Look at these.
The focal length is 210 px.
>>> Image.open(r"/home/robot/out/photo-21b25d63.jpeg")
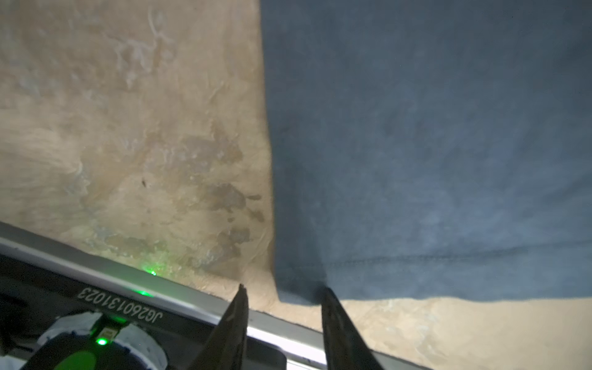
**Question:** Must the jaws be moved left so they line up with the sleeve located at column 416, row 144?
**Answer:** no

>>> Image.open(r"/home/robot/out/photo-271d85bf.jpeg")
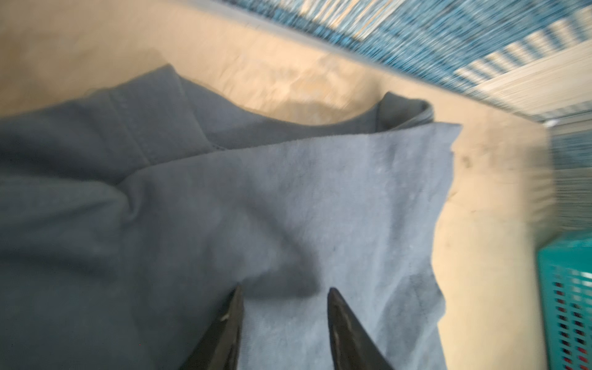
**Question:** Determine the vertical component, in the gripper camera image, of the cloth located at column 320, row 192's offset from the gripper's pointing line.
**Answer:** up: 3.4 cm

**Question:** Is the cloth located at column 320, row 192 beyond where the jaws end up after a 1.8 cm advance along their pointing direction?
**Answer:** yes

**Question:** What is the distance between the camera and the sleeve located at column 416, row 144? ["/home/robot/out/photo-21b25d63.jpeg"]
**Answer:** roughly 7.4 cm

